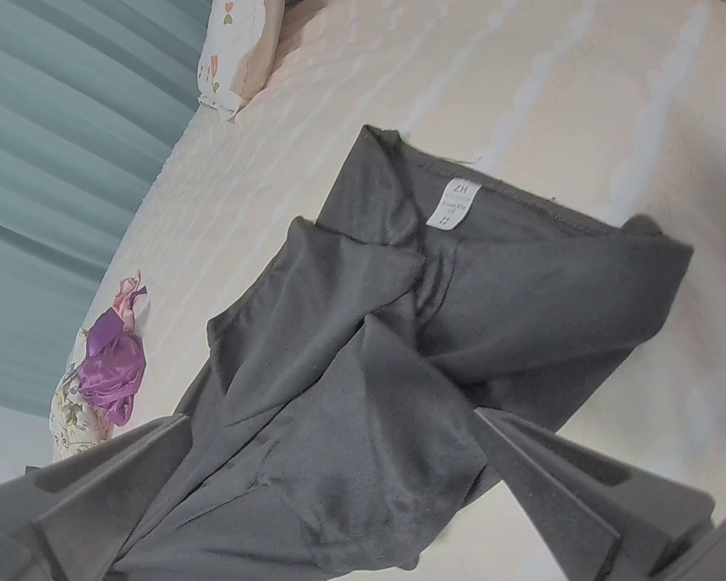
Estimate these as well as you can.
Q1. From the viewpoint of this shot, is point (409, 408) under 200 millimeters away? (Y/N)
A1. Y

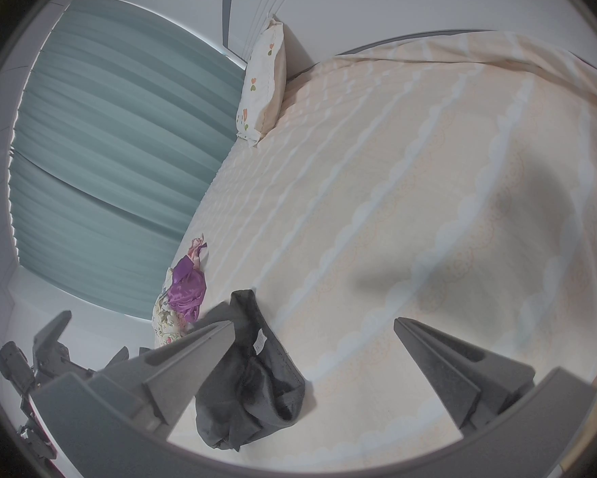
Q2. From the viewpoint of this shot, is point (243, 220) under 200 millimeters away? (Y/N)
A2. N

